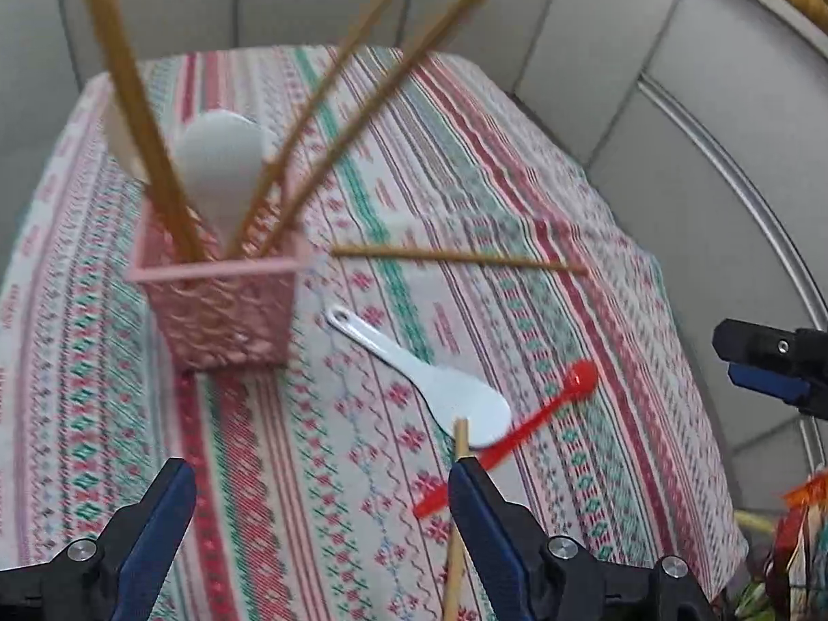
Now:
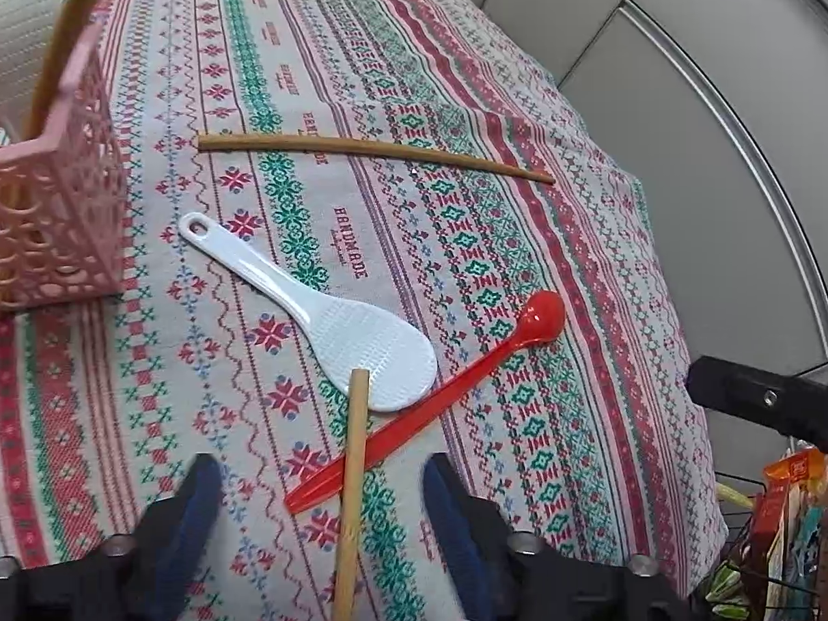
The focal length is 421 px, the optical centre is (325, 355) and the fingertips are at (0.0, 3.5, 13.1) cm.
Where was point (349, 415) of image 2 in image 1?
[455, 451]
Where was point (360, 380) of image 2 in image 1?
[462, 426]
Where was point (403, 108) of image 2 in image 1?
[474, 220]
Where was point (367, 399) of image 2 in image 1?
[467, 439]
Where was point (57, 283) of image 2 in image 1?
[243, 352]
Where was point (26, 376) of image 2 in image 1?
[210, 420]
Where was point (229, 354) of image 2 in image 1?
[371, 408]
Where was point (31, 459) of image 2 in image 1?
[215, 483]
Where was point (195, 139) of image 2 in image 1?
[327, 247]
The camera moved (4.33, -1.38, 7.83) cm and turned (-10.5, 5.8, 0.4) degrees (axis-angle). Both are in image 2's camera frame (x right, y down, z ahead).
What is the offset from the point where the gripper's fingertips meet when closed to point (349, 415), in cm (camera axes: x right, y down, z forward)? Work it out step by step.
Same point in image 1: (455, 451)
Lens distortion: too large to triangulate
Depth by eye ~ 17.3 cm
Right of the camera = (x - centre x) * depth / focal length = (349 - 325) * 17.3 / 421 = 1.0 cm
Down from the camera = (y - centre y) * depth / focal length = (415 - 355) * 17.3 / 421 = 2.5 cm
From the fingertips = (right, down, depth) - fingertips = (1.0, 2.5, 17.3) - (0.0, 3.5, 13.1) = (1.0, -1.0, 4.2) cm
Between the fingers? no
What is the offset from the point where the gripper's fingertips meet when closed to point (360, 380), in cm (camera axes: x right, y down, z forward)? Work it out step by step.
Same point in image 1: (462, 426)
Lens distortion: too large to triangulate
Depth by eye ~ 17.6 cm
Right of the camera = (x - centre x) * depth / focal length = (360 - 325) * 17.6 / 421 = 1.5 cm
Down from the camera = (y - centre y) * depth / focal length = (380 - 355) * 17.6 / 421 = 1.0 cm
From the fingertips = (right, down, depth) - fingertips = (1.5, 1.0, 17.6) - (0.0, 3.5, 13.1) = (1.5, -2.5, 4.5) cm
Between the fingers? no
